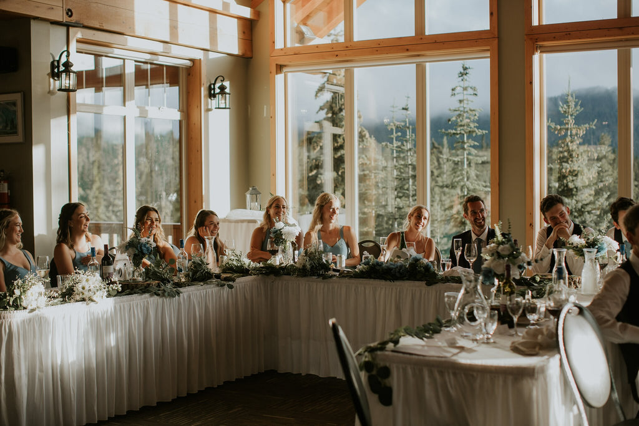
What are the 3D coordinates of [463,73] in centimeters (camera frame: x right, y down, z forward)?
(171, -165, 807)

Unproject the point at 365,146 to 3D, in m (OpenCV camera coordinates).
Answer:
(0.58, -0.85, 8.62)

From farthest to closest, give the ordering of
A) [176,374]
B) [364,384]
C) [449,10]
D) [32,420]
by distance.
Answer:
[449,10], [176,374], [32,420], [364,384]

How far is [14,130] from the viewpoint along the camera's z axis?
660cm

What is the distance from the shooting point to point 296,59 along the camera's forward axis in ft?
28.8

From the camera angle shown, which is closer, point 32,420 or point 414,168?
point 32,420

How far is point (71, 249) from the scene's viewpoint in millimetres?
5512

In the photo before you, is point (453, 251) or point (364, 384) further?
point (453, 251)

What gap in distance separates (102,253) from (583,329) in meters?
4.32

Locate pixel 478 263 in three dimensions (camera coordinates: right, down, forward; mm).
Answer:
(1264, 401, 5383)

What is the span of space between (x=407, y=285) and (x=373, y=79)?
413 centimetres

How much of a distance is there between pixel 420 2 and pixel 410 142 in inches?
66.2

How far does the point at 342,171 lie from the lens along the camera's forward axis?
28.8 ft

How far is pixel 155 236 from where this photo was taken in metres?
6.25

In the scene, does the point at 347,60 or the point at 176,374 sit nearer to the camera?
the point at 176,374

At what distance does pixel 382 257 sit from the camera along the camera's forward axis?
18.9ft

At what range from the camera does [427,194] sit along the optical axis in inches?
326

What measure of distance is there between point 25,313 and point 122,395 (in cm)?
96

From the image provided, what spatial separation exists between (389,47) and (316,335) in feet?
13.7

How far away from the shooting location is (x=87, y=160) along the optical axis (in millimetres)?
7395

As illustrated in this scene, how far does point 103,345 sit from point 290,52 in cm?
542

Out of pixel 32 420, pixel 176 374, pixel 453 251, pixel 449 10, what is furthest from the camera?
pixel 449 10

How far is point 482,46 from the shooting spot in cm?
779
